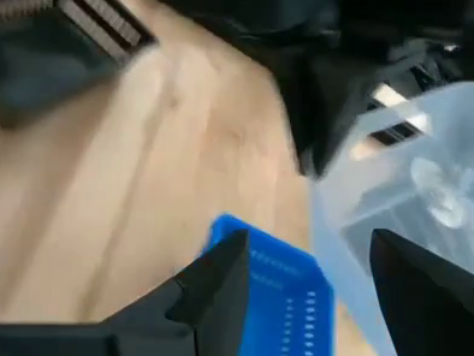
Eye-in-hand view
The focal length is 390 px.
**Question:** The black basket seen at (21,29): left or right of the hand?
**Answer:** left

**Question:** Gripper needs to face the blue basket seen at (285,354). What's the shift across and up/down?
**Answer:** left by 0.1 cm and down by 18.4 cm

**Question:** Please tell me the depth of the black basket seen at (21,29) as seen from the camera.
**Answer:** approx. 33.6 cm

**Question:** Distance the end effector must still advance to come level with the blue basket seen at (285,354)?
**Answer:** approx. 14.4 cm

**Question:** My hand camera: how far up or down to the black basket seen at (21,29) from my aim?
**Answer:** up by 5.8 cm

